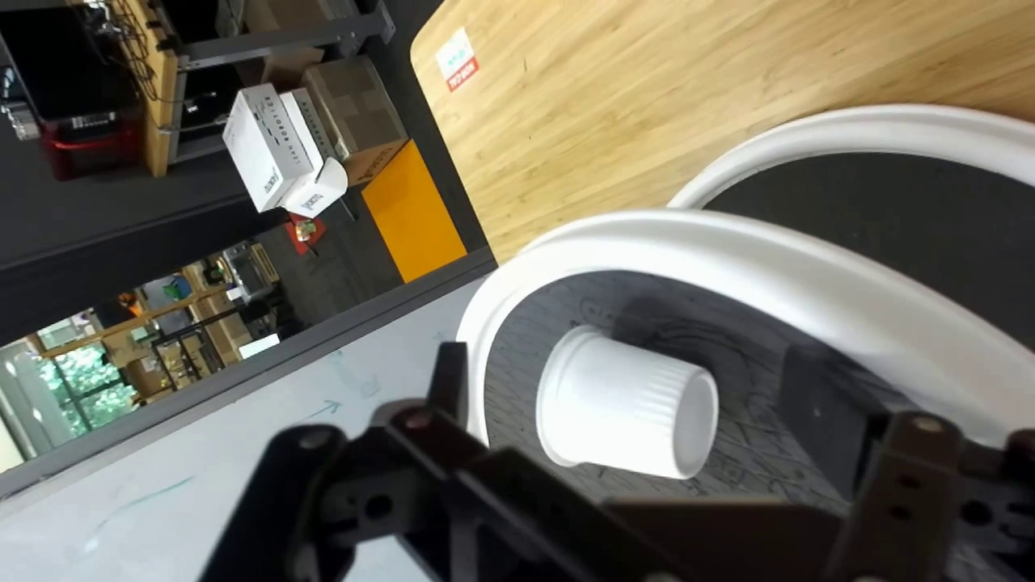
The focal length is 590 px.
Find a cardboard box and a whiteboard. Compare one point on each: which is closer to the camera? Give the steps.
Cardboard box: at (361, 120), depth ≈ 205.3 cm
Whiteboard: at (127, 528), depth ≈ 75.9 cm
Compare the depths: 75.9 < 205.3
Answer: whiteboard
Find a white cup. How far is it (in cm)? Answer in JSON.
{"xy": [627, 401], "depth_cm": 19.4}
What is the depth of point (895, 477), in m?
0.093
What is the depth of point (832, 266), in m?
0.155
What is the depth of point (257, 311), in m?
4.087
